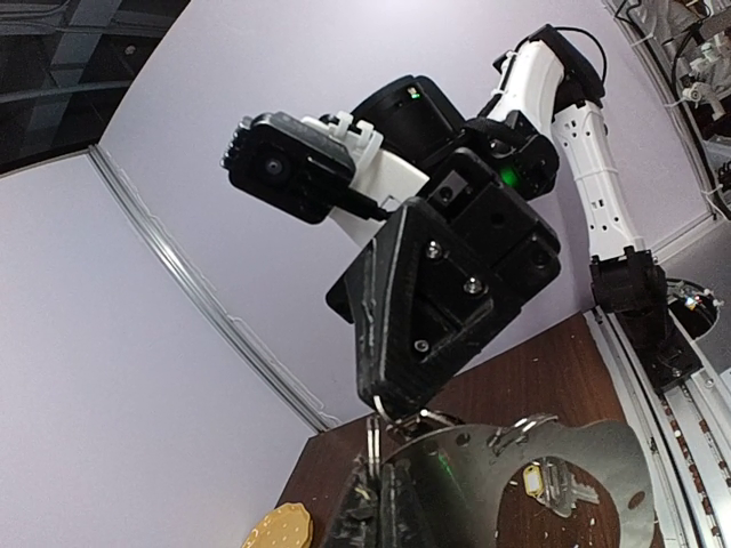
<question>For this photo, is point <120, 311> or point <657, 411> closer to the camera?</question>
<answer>Point <657, 411>.</answer>
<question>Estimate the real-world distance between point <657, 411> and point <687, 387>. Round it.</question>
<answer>About 5 centimeters.</answer>
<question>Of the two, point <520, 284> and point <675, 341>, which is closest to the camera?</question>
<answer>Point <520, 284>.</answer>
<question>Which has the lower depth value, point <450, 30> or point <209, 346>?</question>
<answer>Point <450, 30>.</answer>
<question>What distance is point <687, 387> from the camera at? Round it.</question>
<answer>About 34 centimeters.</answer>
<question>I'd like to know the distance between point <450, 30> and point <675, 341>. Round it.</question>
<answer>About 56 centimeters.</answer>
